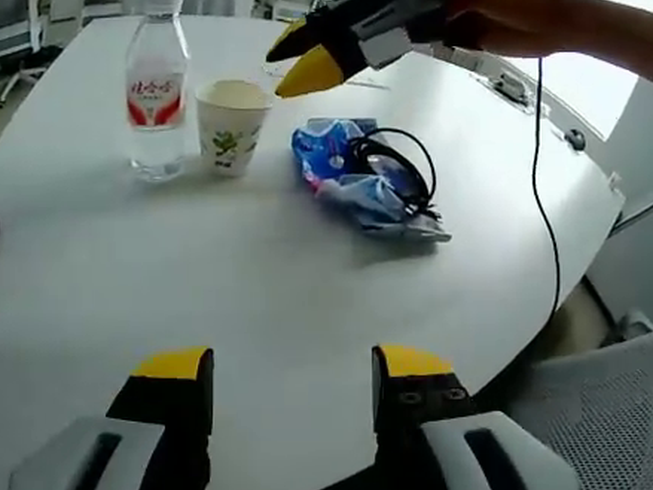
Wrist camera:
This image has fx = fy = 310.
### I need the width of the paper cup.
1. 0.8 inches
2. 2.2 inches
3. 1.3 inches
2

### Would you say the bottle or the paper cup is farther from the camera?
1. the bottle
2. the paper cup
2

